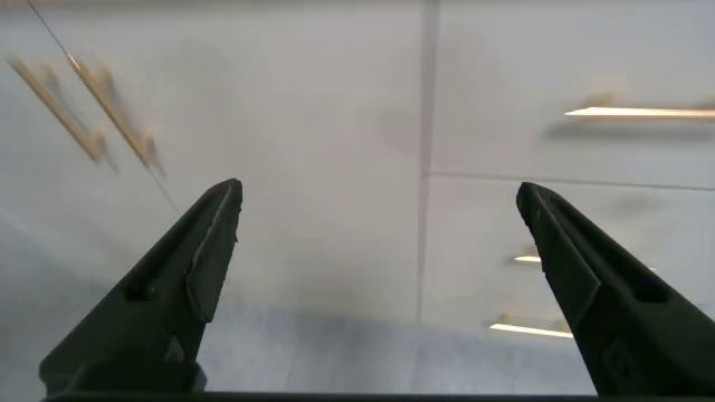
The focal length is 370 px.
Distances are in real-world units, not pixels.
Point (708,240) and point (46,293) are 123.0 centimeters apart.
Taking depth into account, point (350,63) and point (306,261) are 39.2 centimeters apart.
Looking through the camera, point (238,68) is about 39.2 centimeters away.
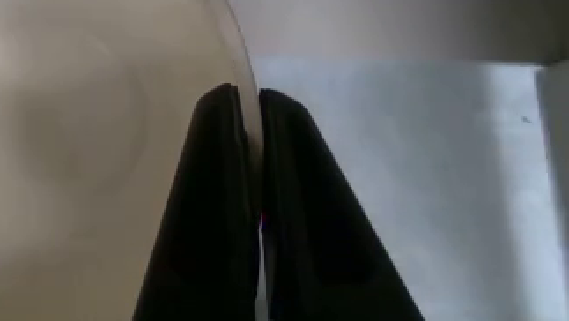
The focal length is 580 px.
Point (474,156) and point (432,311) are 16.3 centimeters apart.
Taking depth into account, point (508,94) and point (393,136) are 12.0 centimeters apart.
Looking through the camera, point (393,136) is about 61.9 centimeters away.
